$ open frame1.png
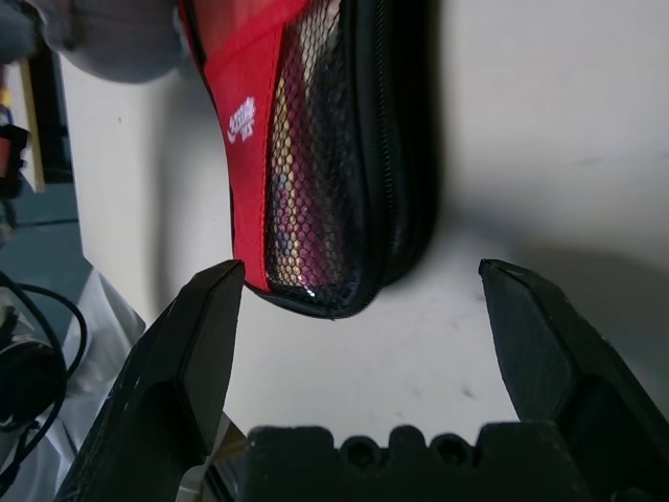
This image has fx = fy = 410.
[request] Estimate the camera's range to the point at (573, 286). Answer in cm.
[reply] 11.1
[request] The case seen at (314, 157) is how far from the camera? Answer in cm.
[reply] 15.4
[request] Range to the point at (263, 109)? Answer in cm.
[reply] 17.1
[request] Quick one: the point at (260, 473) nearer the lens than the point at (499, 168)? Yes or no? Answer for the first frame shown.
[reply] yes
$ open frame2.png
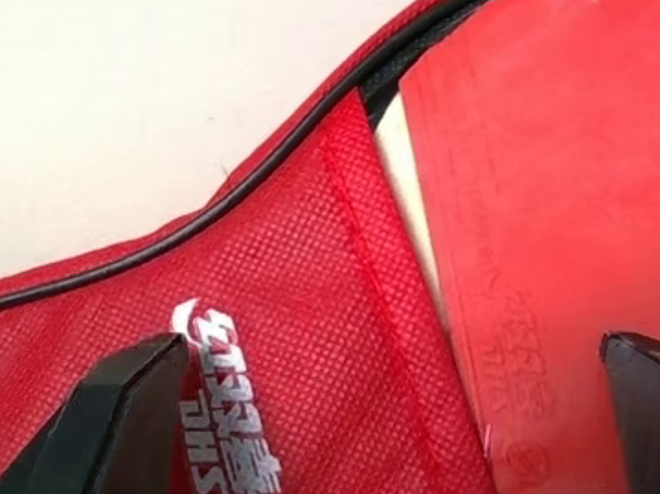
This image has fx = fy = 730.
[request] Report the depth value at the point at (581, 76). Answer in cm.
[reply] 13.1
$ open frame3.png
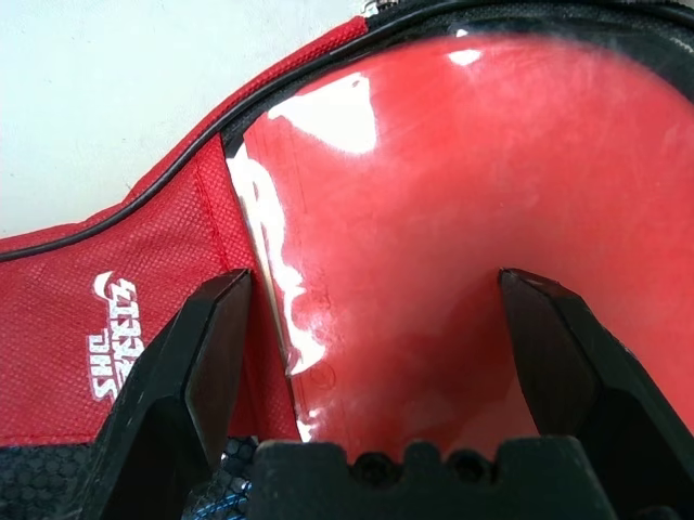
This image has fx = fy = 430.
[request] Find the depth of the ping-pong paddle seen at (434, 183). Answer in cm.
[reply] 12.4
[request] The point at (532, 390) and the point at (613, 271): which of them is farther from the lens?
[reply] point at (613, 271)
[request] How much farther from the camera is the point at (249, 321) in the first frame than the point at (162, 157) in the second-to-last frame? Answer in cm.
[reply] 10.3
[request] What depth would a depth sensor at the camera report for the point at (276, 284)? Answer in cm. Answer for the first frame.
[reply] 18.2
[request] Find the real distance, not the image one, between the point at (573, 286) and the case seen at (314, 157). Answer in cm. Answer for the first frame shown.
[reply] 9.5
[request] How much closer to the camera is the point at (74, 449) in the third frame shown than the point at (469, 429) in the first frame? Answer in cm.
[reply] 3.1
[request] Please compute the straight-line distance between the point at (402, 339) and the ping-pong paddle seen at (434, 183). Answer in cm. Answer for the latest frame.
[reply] 4.6
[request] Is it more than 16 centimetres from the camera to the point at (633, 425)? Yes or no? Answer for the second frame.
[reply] no
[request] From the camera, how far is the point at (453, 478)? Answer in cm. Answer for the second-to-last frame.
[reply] 11.2
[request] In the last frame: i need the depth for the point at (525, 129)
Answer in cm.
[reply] 12.5
